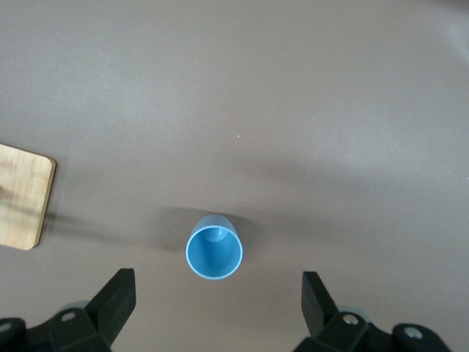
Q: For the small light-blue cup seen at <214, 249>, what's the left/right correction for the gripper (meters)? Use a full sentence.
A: To line the gripper up with the small light-blue cup seen at <214, 249>, it needs to move 0.028m left.
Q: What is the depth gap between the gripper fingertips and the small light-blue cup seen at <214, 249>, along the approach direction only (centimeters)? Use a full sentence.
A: Ignoring sideways offset, the small light-blue cup seen at <214, 249> is ahead of the fingertips along the gripper's axis by 30.9cm.
